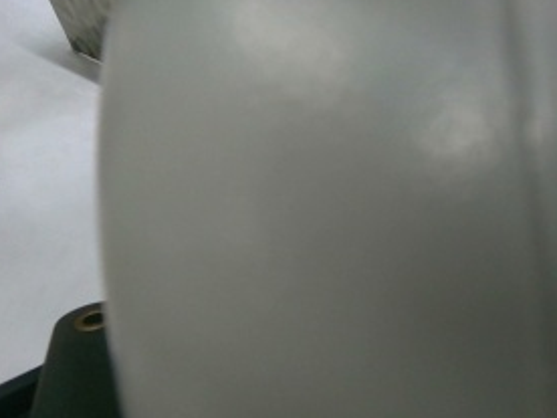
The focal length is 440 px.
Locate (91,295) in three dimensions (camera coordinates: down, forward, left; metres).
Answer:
(0.046, 0.240, 0.099)

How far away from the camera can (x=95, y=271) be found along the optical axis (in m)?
0.250

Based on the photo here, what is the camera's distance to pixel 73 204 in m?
0.279

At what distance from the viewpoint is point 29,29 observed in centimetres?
40.8

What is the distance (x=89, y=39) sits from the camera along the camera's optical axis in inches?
13.97

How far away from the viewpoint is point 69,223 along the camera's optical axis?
0.887ft

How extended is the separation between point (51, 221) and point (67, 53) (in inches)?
7.17

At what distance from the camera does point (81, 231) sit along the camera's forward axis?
0.267m

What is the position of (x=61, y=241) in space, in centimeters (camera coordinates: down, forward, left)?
(1.9, 26.3, 12.5)

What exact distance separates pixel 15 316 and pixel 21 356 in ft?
0.078

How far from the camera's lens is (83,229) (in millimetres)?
268

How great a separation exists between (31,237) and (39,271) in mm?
26

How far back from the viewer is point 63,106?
1.111 ft

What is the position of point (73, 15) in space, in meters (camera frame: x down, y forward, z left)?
(-0.148, 0.343, 0.155)

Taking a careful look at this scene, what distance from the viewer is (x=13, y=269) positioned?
0.252 meters

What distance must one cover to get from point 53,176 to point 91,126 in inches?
1.96
